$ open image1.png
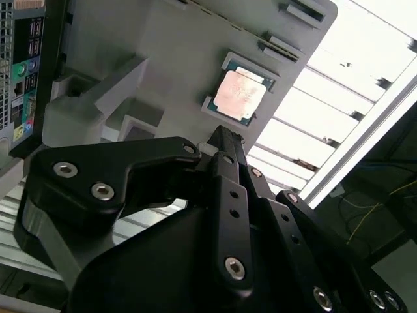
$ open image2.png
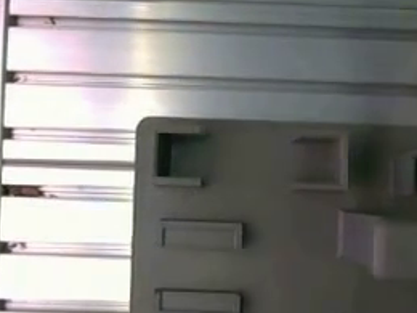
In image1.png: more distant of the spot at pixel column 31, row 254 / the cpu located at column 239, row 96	the cpu located at column 239, row 96
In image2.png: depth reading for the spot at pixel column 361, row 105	44.3 centimetres
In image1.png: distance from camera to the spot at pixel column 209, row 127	29.1 centimetres
